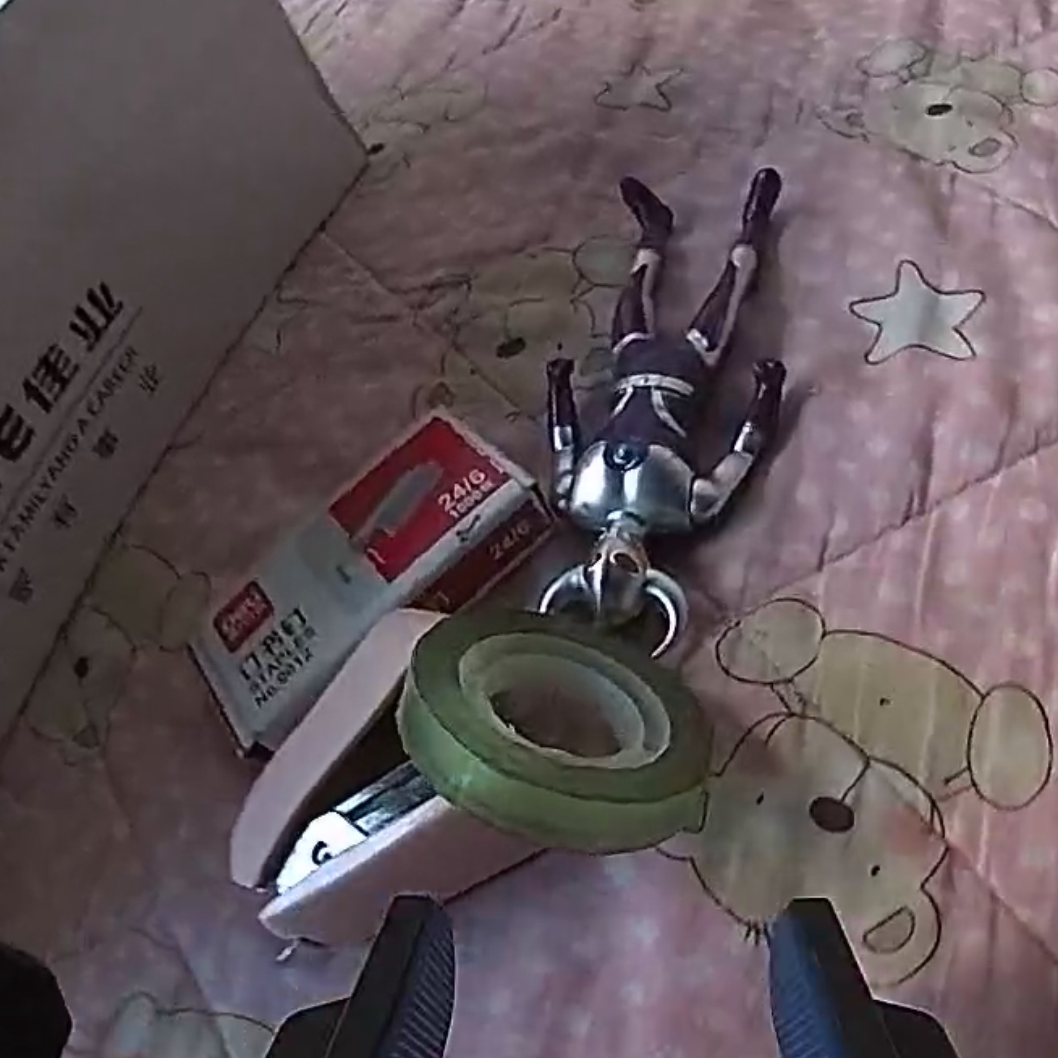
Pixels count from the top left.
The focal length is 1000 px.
Question: What is the direct line distance between the box at column 442, row 508 and the figurine at column 630, row 486? Reply in plain English.
Answer: A straight line from the box at column 442, row 508 to the figurine at column 630, row 486 would be 3.5 centimeters long.

Question: width of the tape roll? Reply in plain English.
Answer: The real width of the tape roll is roughly 4.6 centimeters.

Question: Is it the tape roll or the figurine at column 630, row 486 that's closer to the camera? Reply in plain English.
Answer: The tape roll and the figurine at column 630, row 486 differ in depth, and the closer of them is the tape roll.

